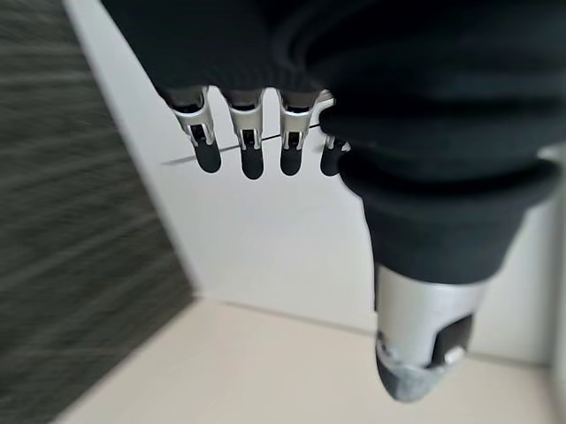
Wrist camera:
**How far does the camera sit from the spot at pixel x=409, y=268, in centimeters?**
9 cm

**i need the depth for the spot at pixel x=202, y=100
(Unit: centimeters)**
13 cm

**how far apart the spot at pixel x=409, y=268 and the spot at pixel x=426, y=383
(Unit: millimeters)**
53 mm

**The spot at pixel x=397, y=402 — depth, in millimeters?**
408 mm

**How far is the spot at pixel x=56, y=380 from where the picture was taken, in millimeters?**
551 mm

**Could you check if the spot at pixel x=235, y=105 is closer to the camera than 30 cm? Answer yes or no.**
Yes

